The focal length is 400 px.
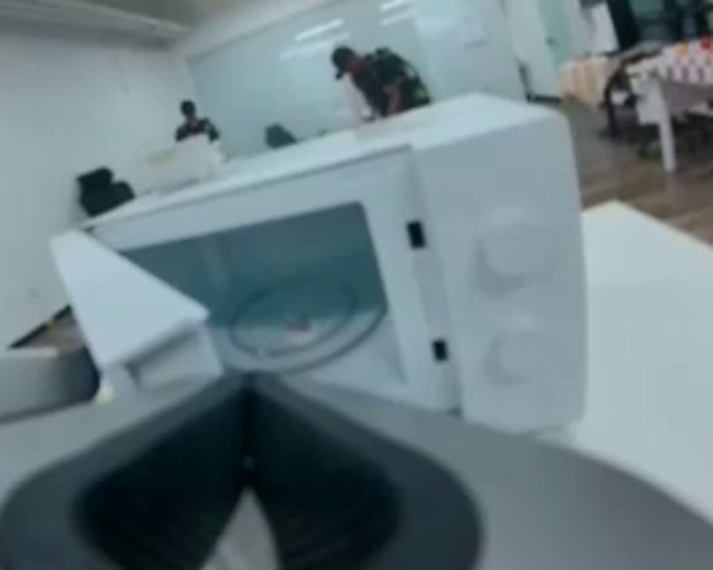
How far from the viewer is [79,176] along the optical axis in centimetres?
306.7

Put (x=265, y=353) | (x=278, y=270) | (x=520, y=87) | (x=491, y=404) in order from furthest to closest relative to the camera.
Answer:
1. (x=520, y=87)
2. (x=278, y=270)
3. (x=265, y=353)
4. (x=491, y=404)

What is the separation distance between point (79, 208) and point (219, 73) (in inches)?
126.36

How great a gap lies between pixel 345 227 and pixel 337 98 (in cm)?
522.6

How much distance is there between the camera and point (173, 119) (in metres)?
4.80

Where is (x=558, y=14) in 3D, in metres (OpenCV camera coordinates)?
(2.781, -3.205, 4.412)

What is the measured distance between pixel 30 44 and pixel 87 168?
4.623 feet

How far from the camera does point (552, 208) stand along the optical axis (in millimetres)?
256

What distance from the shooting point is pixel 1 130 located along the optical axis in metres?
2.35

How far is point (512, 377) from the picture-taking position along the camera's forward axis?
0.32m

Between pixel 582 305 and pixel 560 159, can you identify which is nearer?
pixel 560 159

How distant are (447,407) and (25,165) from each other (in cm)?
380.2

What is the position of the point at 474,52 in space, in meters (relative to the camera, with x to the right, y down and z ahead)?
(1.661, -2.864, 4.739)

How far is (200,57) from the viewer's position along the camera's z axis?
507.1 centimetres

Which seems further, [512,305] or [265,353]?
[265,353]

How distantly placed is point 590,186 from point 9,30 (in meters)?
5.22

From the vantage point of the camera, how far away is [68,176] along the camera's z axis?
10.123 ft

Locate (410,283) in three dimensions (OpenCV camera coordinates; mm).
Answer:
(42, -1, 329)

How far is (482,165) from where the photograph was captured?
0.819 feet

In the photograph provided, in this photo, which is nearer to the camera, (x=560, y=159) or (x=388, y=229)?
(x=560, y=159)

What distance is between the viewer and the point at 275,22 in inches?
188.07

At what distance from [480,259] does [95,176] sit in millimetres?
3624

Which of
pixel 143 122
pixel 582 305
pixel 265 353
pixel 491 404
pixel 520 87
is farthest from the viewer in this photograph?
pixel 520 87
